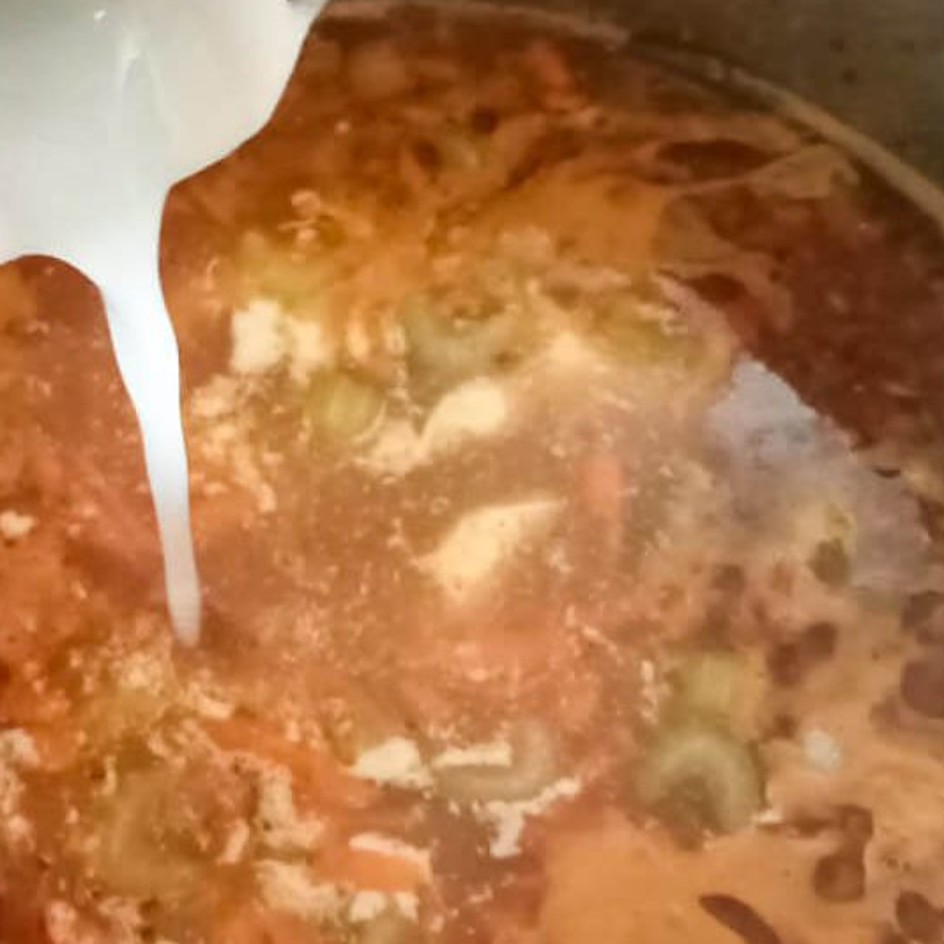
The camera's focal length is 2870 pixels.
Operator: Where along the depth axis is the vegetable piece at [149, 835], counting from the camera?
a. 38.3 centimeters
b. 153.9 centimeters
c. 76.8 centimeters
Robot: a
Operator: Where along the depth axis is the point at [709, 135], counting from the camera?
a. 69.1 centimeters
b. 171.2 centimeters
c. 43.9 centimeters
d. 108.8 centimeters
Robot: c
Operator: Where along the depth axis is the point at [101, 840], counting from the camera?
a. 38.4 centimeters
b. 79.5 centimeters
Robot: a
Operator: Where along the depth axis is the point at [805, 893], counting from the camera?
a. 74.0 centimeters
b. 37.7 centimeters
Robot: b
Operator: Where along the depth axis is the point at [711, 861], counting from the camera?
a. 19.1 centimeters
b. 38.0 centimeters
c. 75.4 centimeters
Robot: b
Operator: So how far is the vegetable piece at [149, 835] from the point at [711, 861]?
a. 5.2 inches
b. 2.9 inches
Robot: b
